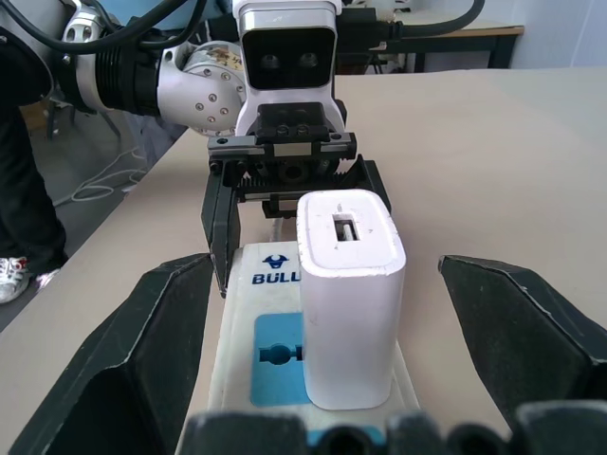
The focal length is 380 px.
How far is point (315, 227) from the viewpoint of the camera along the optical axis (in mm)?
105

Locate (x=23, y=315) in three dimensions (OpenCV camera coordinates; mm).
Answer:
(-144, 46, 195)

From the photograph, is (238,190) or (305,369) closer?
(305,369)

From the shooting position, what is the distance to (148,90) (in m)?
0.267

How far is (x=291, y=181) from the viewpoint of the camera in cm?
21.5

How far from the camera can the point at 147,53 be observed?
0.257 m

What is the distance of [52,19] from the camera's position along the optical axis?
245 millimetres

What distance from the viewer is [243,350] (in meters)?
0.127

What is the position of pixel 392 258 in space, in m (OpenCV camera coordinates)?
(0.023, 0.008, 0.094)

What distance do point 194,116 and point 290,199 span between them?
0.115 metres

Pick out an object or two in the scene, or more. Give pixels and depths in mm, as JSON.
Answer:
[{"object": "white charger", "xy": [350, 295], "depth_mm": 93}]

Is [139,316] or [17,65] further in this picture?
[17,65]

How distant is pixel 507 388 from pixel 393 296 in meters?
0.031

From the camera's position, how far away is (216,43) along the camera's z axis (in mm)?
268

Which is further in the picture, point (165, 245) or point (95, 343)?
point (165, 245)

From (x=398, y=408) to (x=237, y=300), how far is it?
71 millimetres

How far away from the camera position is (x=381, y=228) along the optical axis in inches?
3.95

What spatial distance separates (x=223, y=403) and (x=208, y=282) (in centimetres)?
4.0
